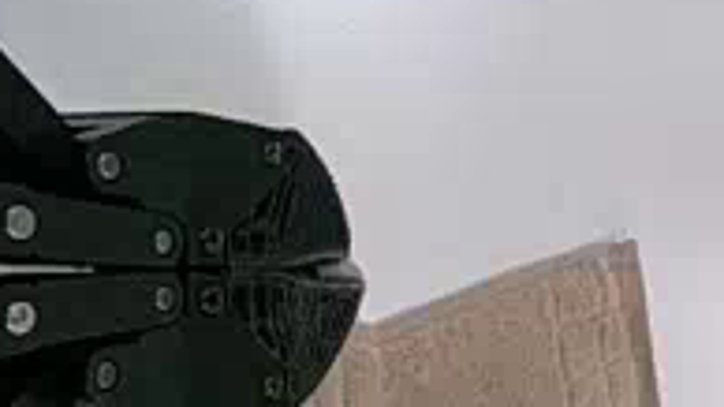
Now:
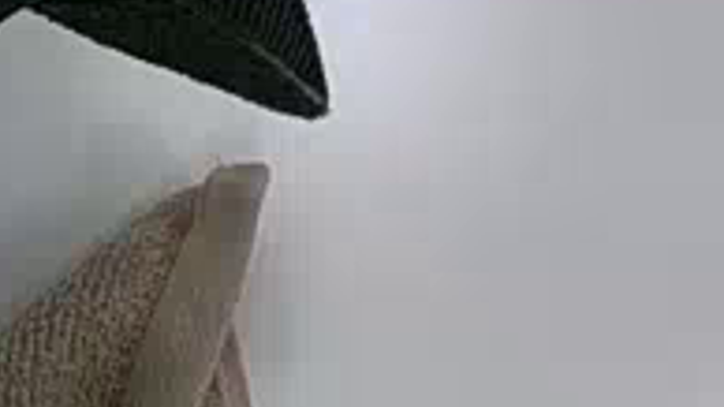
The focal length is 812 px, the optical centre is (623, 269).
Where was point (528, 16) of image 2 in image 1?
[594, 36]
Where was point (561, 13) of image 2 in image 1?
[618, 27]
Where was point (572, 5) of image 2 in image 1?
[627, 19]
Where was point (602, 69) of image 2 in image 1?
[648, 71]
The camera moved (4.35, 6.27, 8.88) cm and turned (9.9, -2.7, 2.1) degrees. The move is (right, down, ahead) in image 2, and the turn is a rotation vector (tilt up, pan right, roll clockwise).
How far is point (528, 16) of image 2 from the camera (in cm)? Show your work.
Same point in image 1: (594, 36)
Lens distortion: small
Corrected for the turn = (594, 36) rotated by (-9.9, 2.7, -2.1) degrees = (627, 183)
Disparity in y = 183 - 16 = 167 px
Pixels from centre = 183 - 269 = -86 px
Depth = (focal length × move down - pixels from centre × move ahead) / disparity = (812 × 6.27 - (-86) × 8.88) / 167 = (5091.24 - (-763.68)) / 167 = 5854.92 / 167 = 35.1 cm
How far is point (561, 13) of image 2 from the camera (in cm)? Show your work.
Same point in image 1: (618, 27)
Lens distortion: small
Corrected for the turn = (618, 27) rotated by (-9.9, 2.7, -2.1) degrees = (650, 173)
Disparity in y = 173 - 13 = 160 px
Pixels from centre = 173 - 269 = -96 px
Depth = (focal length × move down - pixels from centre × move ahead) / disparity = (812 × 6.27 - (-96) × 8.88) / 160 = (5091.24 - (-852.48)) / 160 = 5943.72 / 160 = 37.1 cm
